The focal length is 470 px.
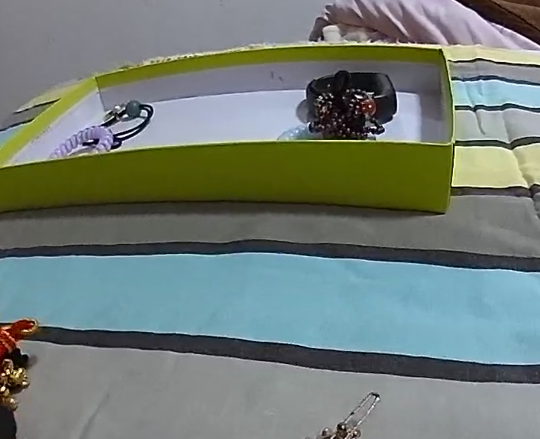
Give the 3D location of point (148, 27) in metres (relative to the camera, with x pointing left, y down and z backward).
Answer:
(0.338, -0.560, -1.228)

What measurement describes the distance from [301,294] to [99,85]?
0.30 meters

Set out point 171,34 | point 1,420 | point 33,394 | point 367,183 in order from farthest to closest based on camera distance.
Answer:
point 171,34 → point 367,183 → point 33,394 → point 1,420

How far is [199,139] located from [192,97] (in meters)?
0.09

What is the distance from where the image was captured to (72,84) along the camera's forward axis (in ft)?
1.69

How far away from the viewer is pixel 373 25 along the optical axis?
25.40 inches

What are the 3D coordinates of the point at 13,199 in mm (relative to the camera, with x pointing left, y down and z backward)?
(164, -22, -272)

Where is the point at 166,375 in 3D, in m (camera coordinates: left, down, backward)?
(0.036, 0.052, -0.152)

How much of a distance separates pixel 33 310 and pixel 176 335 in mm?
80

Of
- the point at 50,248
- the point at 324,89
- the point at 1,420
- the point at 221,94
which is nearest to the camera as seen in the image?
the point at 1,420

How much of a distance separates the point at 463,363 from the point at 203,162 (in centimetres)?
14.2

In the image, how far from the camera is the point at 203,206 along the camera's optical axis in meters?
0.23

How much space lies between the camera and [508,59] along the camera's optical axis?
362mm

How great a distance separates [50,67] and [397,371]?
134.3 cm

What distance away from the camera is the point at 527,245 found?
174 mm

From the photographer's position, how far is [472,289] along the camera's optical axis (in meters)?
0.16

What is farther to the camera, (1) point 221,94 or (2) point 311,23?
(2) point 311,23

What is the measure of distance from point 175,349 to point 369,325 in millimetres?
69

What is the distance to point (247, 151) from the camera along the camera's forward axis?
0.681 ft

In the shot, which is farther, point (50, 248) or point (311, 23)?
point (311, 23)

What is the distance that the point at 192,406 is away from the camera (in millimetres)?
140

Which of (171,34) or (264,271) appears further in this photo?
(171,34)

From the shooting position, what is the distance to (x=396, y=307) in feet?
0.52
